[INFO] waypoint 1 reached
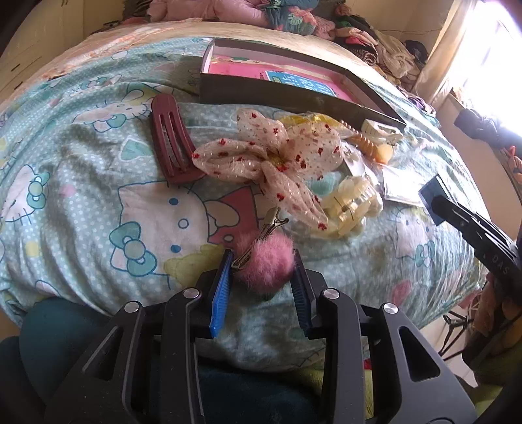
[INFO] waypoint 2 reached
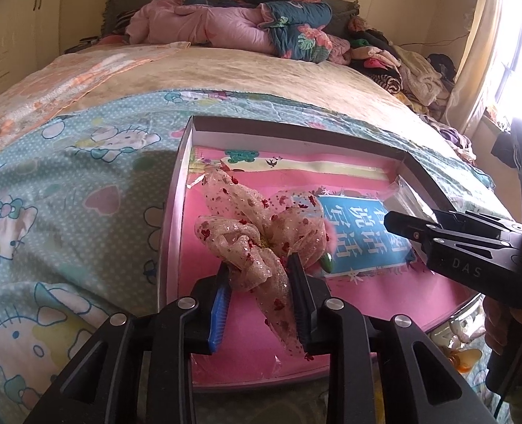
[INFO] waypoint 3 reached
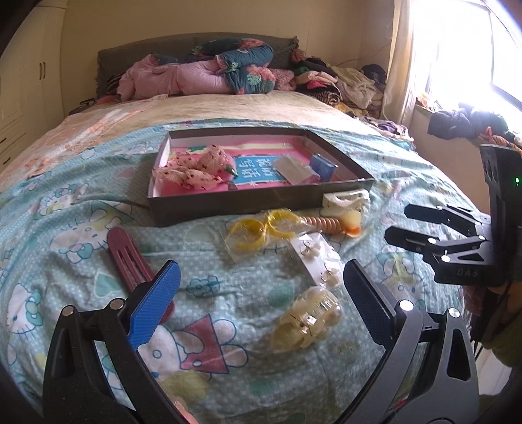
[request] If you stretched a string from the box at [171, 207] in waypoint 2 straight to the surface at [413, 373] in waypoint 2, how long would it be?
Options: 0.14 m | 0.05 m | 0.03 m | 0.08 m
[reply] 0.14 m
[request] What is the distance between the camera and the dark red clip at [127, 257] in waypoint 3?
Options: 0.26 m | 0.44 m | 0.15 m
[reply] 0.15 m
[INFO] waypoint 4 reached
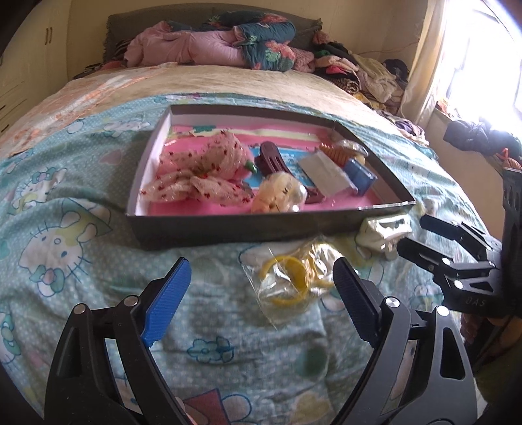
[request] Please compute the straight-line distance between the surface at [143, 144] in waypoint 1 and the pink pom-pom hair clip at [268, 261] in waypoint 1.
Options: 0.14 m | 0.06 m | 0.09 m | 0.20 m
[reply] 0.14 m
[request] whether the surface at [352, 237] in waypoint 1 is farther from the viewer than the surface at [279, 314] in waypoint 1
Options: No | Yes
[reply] Yes
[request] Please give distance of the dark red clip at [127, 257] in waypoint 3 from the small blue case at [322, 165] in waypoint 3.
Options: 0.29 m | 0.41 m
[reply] 0.29 m
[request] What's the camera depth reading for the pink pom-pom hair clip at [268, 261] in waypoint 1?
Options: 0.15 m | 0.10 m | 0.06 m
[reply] 0.10 m
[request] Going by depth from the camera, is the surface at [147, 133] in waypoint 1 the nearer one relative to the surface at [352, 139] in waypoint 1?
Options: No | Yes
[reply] Yes
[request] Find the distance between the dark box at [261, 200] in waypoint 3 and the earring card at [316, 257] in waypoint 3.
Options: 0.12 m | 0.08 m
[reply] 0.08 m
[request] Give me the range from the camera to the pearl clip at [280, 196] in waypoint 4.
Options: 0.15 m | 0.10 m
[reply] 0.15 m
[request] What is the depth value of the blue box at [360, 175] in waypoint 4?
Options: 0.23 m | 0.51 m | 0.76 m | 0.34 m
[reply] 0.23 m
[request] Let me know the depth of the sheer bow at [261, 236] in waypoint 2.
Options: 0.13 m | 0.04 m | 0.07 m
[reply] 0.13 m
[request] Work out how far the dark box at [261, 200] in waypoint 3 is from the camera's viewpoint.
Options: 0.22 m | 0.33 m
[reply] 0.22 m
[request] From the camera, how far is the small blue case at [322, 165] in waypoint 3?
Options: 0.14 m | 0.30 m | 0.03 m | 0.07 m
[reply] 0.30 m
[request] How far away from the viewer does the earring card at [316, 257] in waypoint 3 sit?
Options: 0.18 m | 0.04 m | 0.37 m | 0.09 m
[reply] 0.18 m
